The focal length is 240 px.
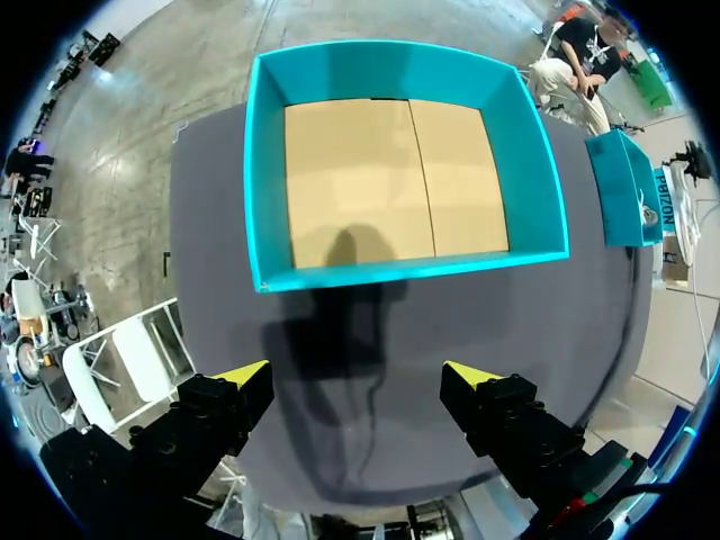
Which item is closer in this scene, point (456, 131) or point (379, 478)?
point (456, 131)

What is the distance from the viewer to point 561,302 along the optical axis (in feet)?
1.22

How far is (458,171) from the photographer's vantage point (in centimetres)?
33.7

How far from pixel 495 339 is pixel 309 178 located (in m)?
0.41

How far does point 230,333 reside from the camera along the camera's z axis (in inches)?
13.68

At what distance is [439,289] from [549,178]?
242 mm

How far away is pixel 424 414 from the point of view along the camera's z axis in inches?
14.76

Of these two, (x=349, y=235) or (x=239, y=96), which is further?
(x=239, y=96)

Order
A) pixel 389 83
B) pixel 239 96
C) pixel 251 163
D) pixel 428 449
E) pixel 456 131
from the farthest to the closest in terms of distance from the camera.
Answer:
pixel 239 96 → pixel 428 449 → pixel 456 131 → pixel 389 83 → pixel 251 163

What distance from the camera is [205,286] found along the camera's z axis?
1.114 ft

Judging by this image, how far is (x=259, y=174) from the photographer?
0.707 feet

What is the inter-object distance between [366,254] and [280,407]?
307 mm

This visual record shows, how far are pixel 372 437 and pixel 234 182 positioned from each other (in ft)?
1.68

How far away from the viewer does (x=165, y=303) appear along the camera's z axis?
96.4 centimetres

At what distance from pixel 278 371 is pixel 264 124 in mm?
365

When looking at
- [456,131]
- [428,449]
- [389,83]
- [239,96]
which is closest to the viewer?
[389,83]

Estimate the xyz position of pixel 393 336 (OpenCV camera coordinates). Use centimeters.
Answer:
(5.4, 9.5, 35.9)

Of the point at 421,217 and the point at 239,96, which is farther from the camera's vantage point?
the point at 239,96

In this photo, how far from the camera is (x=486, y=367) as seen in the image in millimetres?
372

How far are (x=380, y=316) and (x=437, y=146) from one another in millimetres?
289

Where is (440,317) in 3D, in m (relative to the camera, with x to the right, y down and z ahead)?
(0.131, 0.068, 0.360)

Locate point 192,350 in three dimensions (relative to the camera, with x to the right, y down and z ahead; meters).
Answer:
(-0.307, 0.139, 0.349)

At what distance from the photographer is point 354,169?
33.1cm
